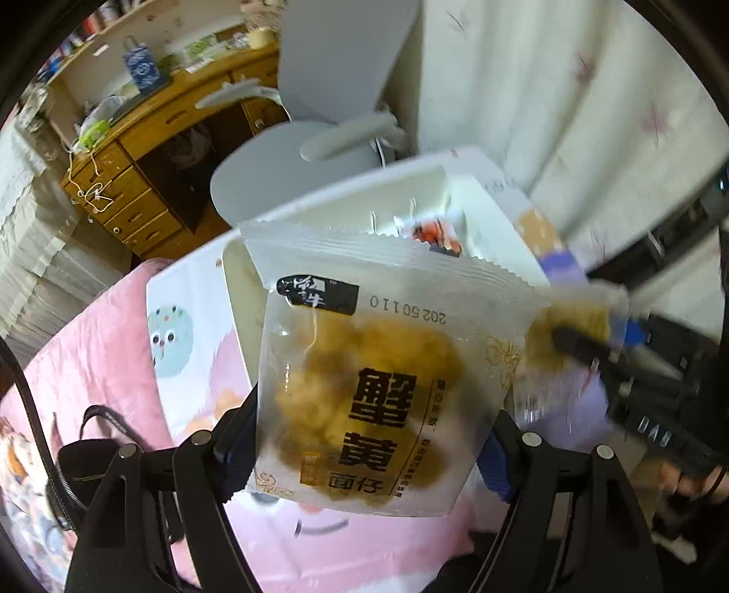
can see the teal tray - N
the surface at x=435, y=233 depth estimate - 32.0cm
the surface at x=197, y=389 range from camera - 31.0cm
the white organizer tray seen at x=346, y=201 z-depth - 30.9cm
